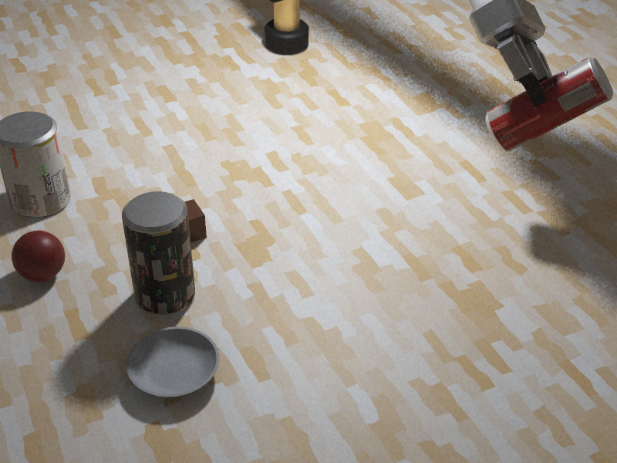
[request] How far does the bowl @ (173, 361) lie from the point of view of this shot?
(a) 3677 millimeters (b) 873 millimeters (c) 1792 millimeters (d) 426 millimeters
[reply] b
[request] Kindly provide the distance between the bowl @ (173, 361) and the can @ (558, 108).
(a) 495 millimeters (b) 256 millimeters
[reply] a
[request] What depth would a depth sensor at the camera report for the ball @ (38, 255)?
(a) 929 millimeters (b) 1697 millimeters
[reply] a
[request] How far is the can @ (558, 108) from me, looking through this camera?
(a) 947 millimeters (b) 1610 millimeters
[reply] a
